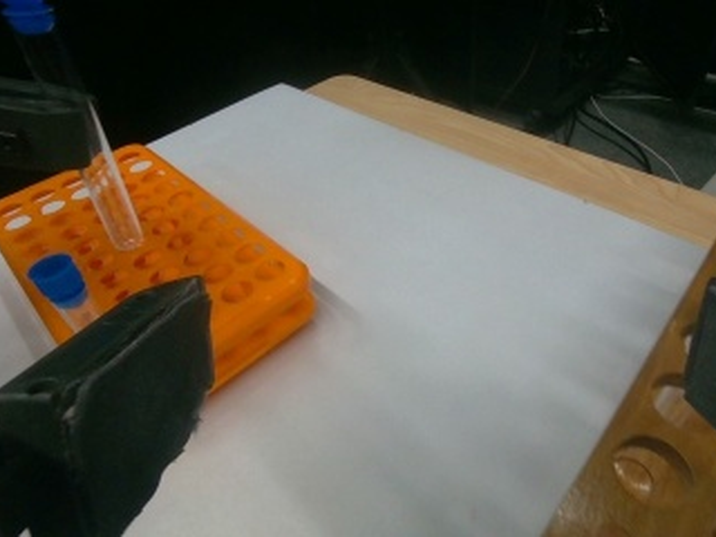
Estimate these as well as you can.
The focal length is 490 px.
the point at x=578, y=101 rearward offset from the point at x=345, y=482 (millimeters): 1435
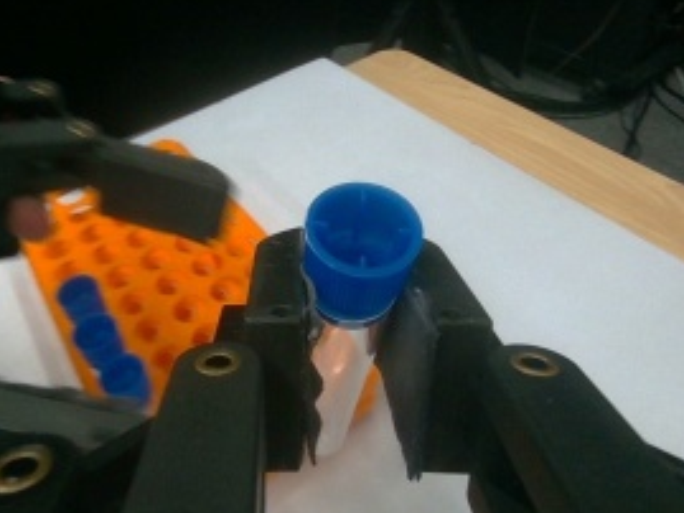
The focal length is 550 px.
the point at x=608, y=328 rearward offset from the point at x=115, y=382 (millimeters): 150
